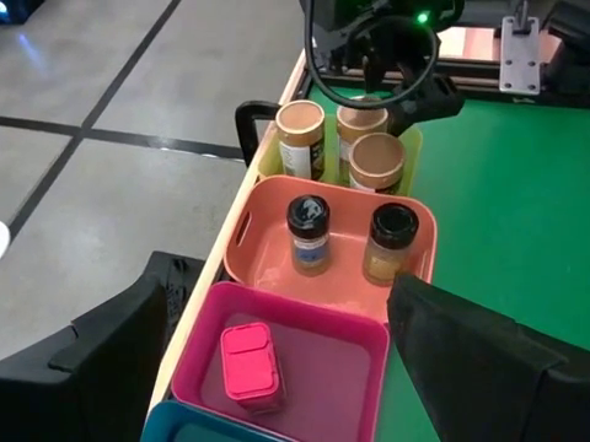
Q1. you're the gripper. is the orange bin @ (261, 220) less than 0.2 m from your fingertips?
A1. No.

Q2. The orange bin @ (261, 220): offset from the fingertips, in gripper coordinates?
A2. Right 0.015 m; down 0.110 m; forward 0.375 m.

